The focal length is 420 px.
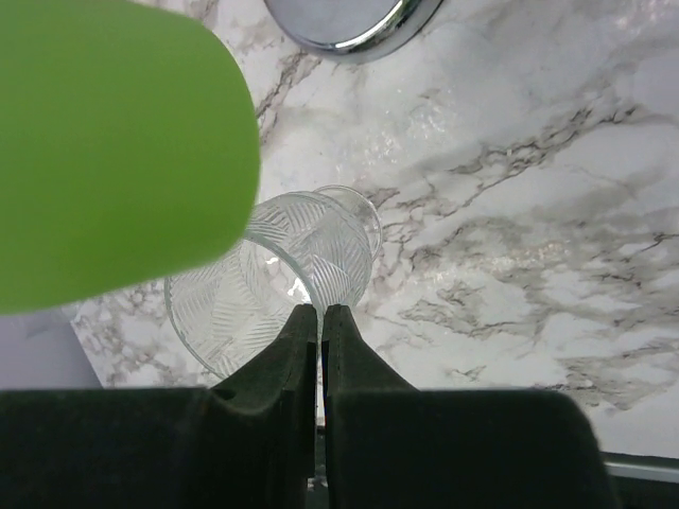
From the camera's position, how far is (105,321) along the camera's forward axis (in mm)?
713

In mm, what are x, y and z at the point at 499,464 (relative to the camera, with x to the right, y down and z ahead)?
(11, 15, 30)

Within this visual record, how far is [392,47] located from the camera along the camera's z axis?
0.256 m

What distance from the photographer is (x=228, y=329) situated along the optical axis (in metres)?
0.184

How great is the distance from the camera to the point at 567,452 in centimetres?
3.1

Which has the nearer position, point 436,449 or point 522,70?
point 436,449

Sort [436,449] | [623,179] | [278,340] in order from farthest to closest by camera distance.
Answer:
[623,179] > [278,340] > [436,449]

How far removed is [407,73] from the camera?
0.857 ft

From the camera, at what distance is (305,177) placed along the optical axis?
0.340 meters

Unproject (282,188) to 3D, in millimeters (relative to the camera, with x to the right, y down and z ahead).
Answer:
(-51, -59, 358)

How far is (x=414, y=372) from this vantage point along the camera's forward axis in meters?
0.344

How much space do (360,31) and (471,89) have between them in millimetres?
76

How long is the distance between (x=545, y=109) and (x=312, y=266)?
0.160m

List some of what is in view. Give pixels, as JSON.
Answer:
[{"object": "clear ribbed glass", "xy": [255, 286]}]

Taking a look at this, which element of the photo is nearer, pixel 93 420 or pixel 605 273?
pixel 93 420

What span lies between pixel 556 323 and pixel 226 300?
20.3 centimetres

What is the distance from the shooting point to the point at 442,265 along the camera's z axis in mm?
294

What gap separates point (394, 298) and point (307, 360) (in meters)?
0.242
